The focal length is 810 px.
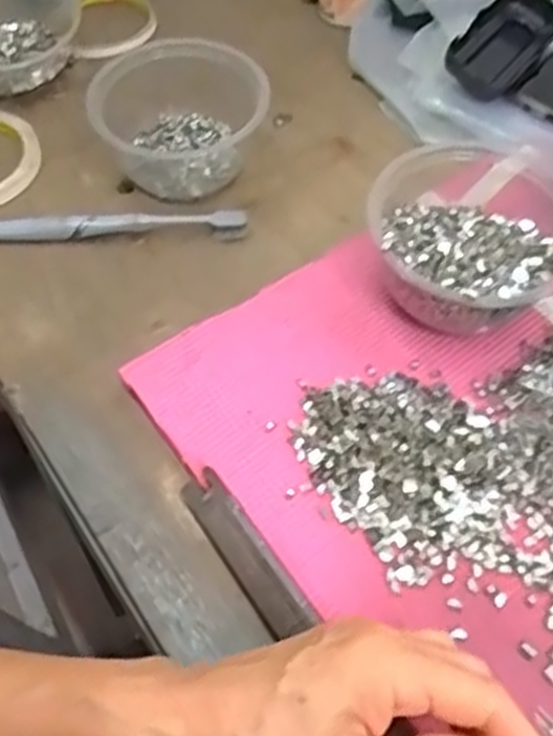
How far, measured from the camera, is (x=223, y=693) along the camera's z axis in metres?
0.29

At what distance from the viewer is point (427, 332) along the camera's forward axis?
474 millimetres

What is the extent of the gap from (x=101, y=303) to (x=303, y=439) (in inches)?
6.15

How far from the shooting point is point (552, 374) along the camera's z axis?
0.45 meters

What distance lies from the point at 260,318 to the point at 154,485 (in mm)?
115

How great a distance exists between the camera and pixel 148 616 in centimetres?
39.8

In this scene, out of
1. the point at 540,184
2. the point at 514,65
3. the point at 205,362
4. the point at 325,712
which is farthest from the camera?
the point at 514,65

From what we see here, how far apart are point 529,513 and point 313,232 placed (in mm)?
215

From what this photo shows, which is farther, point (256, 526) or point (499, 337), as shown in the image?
point (499, 337)

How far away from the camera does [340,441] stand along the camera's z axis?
42.6 cm

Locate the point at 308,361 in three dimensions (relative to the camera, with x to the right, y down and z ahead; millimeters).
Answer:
(18, -4, 460)

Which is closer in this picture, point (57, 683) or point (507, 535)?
point (57, 683)

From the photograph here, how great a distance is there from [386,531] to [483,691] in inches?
4.55

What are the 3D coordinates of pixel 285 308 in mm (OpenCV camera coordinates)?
(5, -35, 480)

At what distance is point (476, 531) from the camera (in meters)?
0.41

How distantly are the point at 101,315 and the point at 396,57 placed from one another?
299mm

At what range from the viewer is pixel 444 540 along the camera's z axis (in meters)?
0.40

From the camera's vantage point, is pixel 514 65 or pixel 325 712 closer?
pixel 325 712

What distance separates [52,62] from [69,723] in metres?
0.47

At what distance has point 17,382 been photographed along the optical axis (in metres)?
0.47

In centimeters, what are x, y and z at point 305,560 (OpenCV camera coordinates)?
(1.3, 9.3, 40.4)

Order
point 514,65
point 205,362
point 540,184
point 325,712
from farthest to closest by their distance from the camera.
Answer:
point 514,65 → point 540,184 → point 205,362 → point 325,712

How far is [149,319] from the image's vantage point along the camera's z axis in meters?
0.49
